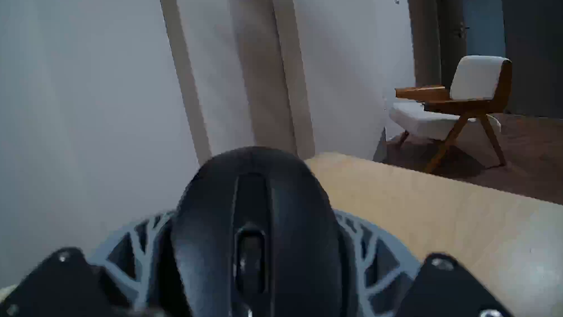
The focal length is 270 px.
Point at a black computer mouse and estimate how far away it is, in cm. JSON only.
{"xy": [255, 239], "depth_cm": 8.2}
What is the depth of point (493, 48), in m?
3.119
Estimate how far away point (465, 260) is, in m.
0.241
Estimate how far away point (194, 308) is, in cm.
7.2
